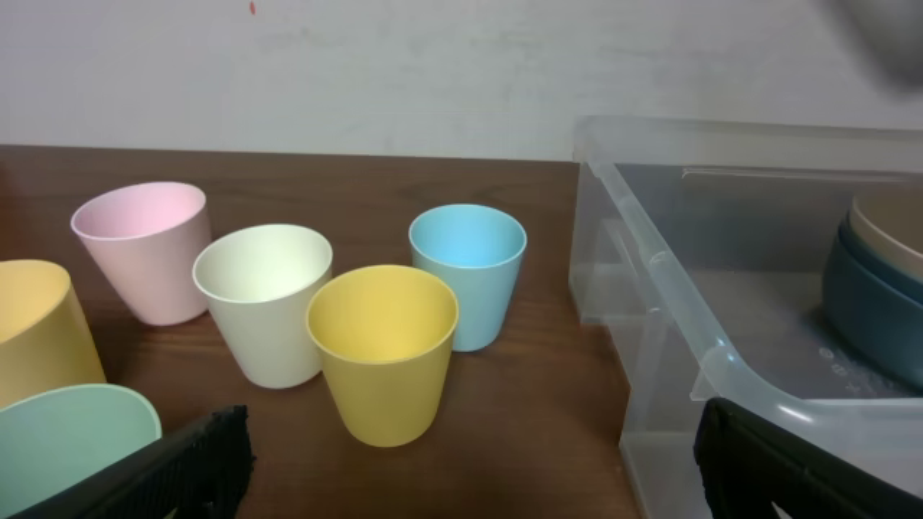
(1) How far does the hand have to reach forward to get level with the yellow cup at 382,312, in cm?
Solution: approx. 16.6 cm
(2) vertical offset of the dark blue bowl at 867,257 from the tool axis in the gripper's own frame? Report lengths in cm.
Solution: 6.0 cm down
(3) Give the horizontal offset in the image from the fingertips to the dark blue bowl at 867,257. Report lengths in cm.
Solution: 26.5 cm right
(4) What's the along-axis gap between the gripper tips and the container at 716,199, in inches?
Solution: approx. 11.4 in
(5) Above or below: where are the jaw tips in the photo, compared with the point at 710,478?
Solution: above
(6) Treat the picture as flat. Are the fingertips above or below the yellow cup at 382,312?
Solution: below
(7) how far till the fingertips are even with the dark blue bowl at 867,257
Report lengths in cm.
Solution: approx. 20.4 cm
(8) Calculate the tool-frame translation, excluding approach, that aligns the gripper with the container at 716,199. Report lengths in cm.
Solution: 20.2 cm right and 4.9 cm down
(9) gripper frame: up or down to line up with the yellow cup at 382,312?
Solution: down
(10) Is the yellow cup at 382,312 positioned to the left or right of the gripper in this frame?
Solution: left
